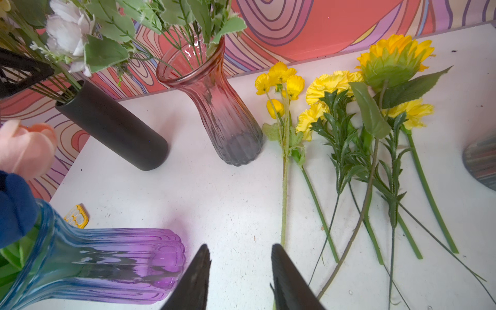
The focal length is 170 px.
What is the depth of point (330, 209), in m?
0.28
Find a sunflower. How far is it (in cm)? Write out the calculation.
Position in the image: (394, 59)
Opposite edges: (385, 39), (409, 80)
Size in pixels = sqrt((409 - 385)^2 + (80 - 39)^2) = 48 px
Physical size ≈ 6.6 cm
Depth = focal length * physical size / size in pixels = 170 * 6.6 / 48 = 23.4 cm
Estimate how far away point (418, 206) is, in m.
0.24
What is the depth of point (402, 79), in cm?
25.8
